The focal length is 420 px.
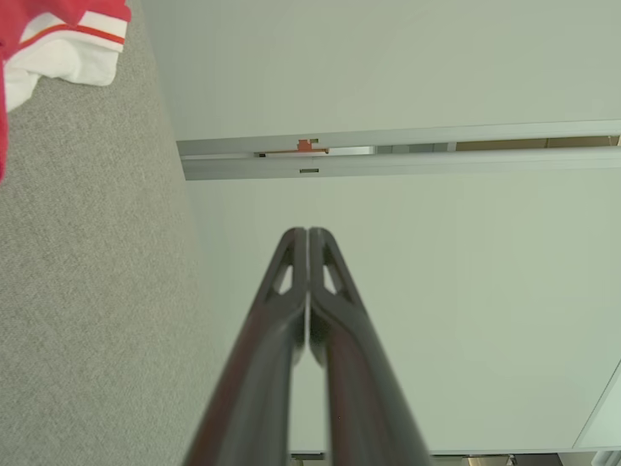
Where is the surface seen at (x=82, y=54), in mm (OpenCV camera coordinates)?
(-122, -96, 213)

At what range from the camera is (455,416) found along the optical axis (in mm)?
1123

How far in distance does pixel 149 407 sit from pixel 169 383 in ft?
0.124

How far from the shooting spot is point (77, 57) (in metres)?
0.211

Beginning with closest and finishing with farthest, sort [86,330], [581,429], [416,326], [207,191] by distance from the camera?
1. [86,330]
2. [207,191]
3. [416,326]
4. [581,429]

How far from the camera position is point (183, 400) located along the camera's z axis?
1.276 feet

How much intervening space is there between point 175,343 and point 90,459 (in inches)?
5.46

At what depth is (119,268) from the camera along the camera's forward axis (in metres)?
0.278

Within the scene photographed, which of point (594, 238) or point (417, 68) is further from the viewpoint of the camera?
point (594, 238)

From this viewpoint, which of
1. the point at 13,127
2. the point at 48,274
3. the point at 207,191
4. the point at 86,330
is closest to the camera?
the point at 13,127

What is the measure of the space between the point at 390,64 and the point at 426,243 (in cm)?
35.3

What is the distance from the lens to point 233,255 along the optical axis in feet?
2.826

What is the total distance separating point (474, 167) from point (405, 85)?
0.642ft

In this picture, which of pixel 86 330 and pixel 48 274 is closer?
pixel 48 274

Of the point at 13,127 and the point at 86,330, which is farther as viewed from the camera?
the point at 86,330

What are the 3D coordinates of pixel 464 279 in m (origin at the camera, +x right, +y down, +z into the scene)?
(0.320, 0.095, 0.877)

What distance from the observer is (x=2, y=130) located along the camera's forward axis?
0.129 metres

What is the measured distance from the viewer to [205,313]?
47.3 centimetres

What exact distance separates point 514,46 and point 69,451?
0.738m

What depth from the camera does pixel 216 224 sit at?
82.3 cm

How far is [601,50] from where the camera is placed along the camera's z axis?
25.04 inches

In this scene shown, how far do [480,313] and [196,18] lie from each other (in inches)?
31.77

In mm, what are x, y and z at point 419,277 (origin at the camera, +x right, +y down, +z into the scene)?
(228, 92, 880)
